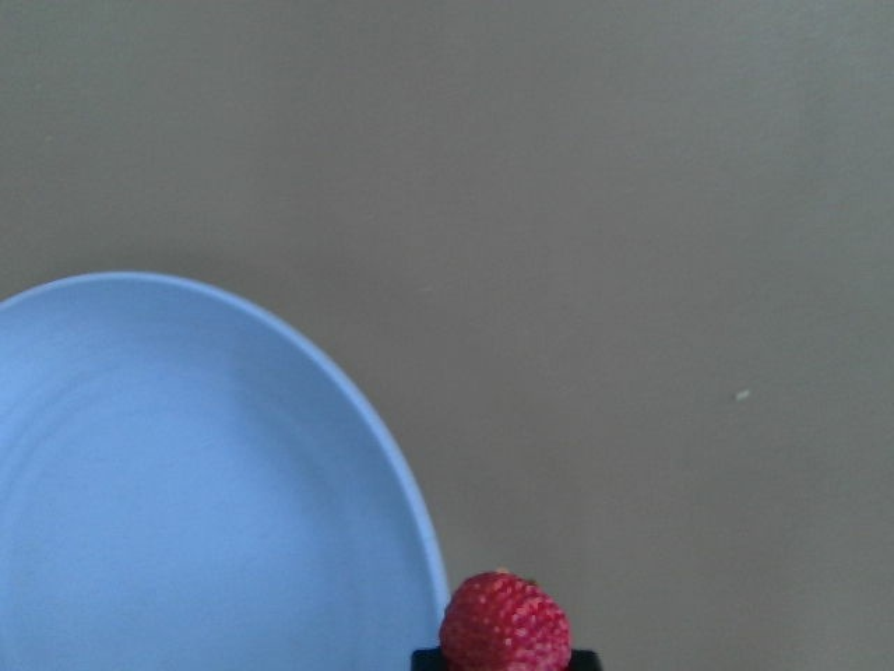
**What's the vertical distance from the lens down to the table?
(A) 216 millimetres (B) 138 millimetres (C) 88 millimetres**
(A) 216 millimetres

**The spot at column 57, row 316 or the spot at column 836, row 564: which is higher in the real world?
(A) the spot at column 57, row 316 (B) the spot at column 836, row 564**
(A) the spot at column 57, row 316

